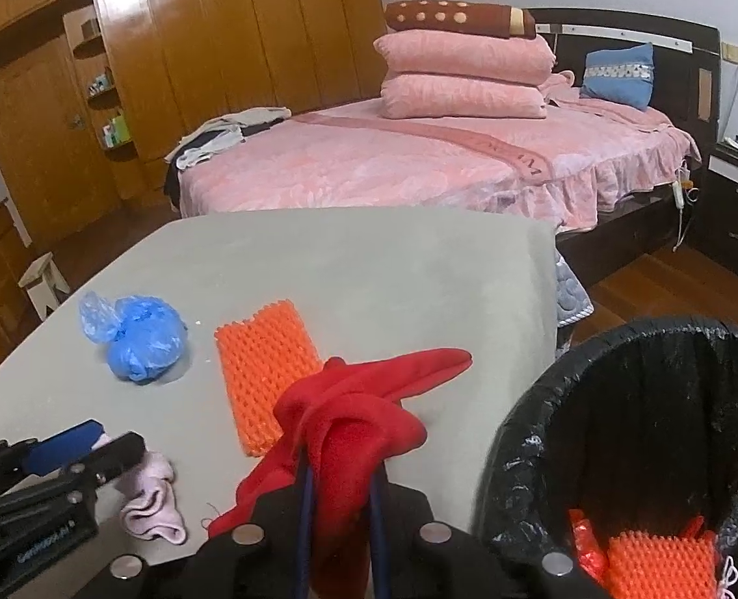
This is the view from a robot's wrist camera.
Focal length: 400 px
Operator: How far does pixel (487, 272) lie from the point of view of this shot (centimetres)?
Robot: 34.4
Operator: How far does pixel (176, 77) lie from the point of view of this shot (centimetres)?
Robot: 246.5
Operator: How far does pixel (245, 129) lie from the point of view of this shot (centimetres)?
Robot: 168.3
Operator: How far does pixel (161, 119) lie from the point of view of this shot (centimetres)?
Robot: 256.0
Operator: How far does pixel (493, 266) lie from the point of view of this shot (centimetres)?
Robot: 35.1
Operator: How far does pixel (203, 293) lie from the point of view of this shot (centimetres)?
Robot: 38.3
